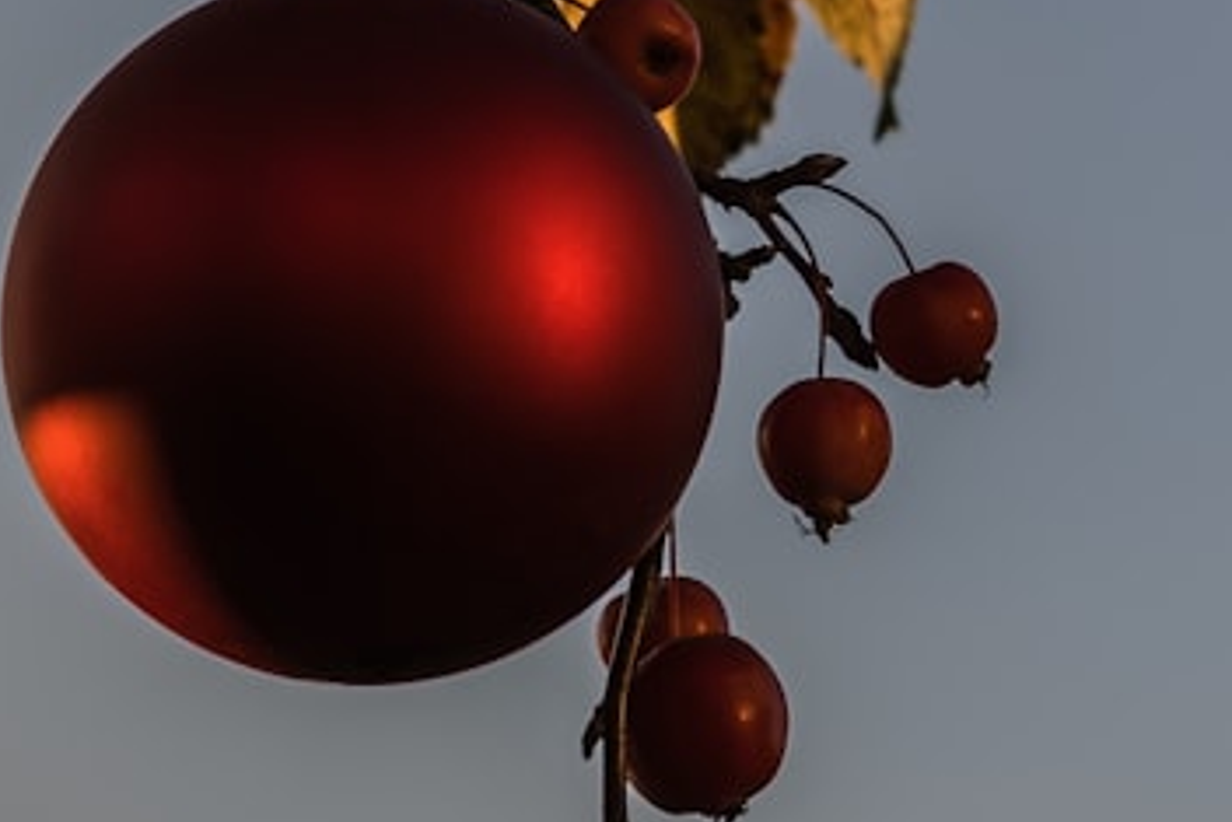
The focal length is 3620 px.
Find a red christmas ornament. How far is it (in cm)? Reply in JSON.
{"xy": [358, 323], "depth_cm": 31.7}
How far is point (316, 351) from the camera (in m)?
0.32
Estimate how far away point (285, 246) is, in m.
0.32
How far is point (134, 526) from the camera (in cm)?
32.1
